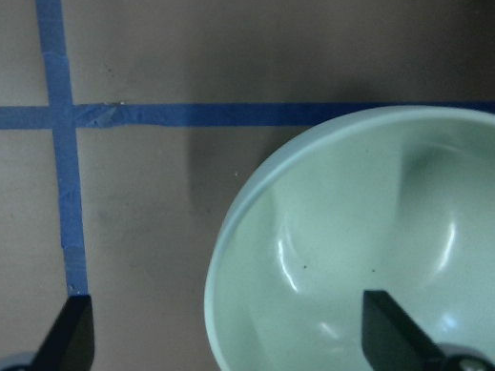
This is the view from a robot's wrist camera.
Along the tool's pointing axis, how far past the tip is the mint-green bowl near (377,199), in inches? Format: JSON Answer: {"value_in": 1.5}
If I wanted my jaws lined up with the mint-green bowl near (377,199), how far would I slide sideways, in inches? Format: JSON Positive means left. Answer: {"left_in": -2.7}
